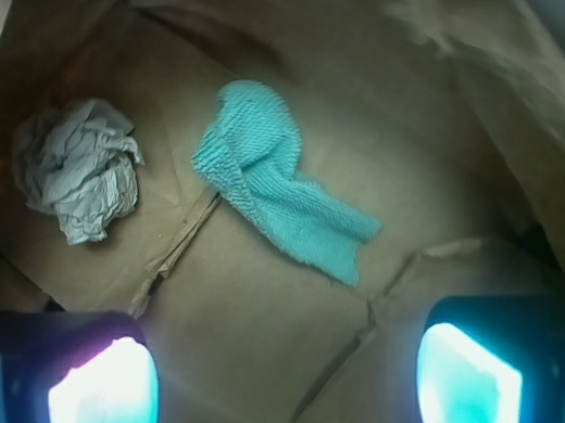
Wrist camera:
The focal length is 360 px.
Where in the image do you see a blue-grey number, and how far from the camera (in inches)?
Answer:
I don't see any blue-grey number in this image.
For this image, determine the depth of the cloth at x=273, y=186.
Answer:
6.2 inches.
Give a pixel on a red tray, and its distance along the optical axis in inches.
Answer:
There isn't a red tray in this view.
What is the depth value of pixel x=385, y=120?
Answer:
7.1 inches.
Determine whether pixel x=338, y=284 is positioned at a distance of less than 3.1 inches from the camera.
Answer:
No.
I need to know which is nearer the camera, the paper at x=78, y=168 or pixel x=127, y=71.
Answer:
The paper at x=78, y=168.
